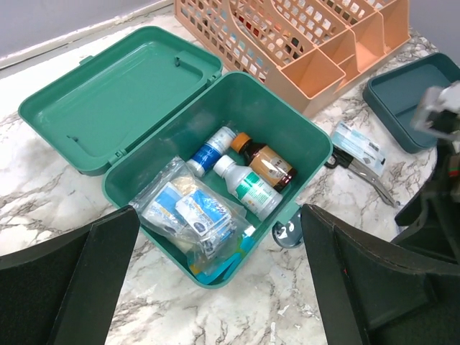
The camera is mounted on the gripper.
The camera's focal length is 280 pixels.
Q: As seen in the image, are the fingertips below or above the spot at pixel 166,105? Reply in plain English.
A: In the image, the fingertips are below the spot at pixel 166,105.
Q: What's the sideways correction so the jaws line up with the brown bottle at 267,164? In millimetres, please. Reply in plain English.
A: The TCP must translate sideways to align with the brown bottle at 267,164, by 57 mm to the right.
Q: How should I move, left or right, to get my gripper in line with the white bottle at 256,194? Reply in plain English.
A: Horizontally, the white bottle at 256,194 is offset from the gripper to the right.
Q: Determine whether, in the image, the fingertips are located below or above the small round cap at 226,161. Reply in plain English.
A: The fingertips appear below the small round cap at 226,161 in the image.
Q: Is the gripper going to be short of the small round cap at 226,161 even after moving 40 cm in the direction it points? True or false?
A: false
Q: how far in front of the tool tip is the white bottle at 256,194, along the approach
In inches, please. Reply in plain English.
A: In the pointing direction, the distance still to close between the jaws and the white bottle at 256,194 is 5.4 in.
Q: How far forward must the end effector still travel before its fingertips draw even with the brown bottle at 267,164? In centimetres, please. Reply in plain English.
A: The approach depth from the fingertips to the brown bottle at 267,164 is about 17.9 cm.
